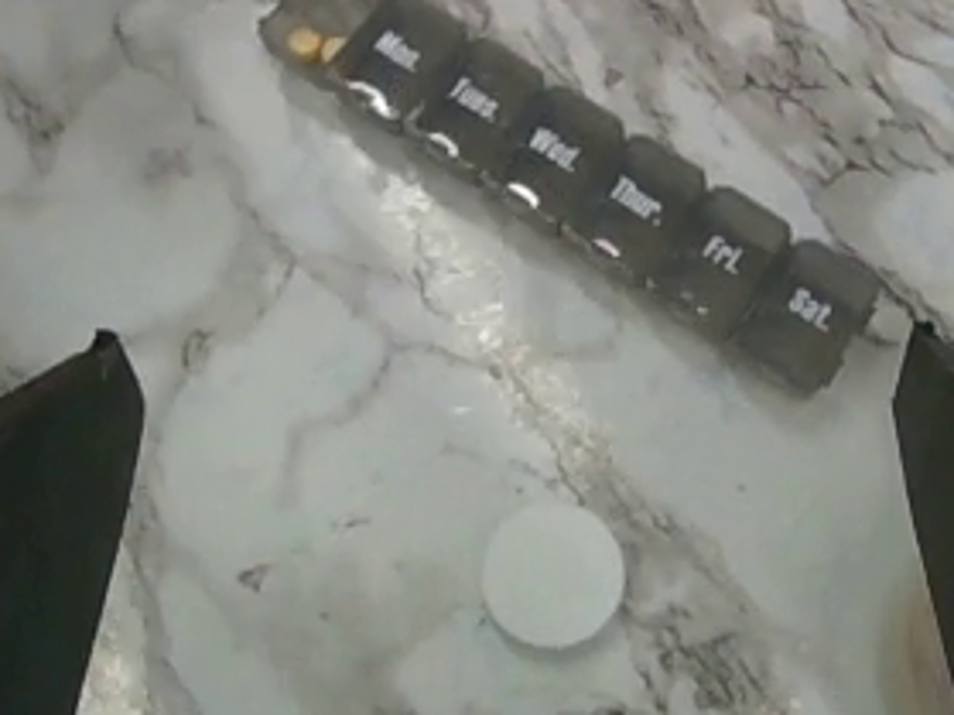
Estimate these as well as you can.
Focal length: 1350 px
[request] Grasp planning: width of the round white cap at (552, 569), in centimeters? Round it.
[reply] I'd say 4 centimeters.
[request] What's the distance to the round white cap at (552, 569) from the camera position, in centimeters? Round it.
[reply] It's roughly 36 centimeters from the lens.
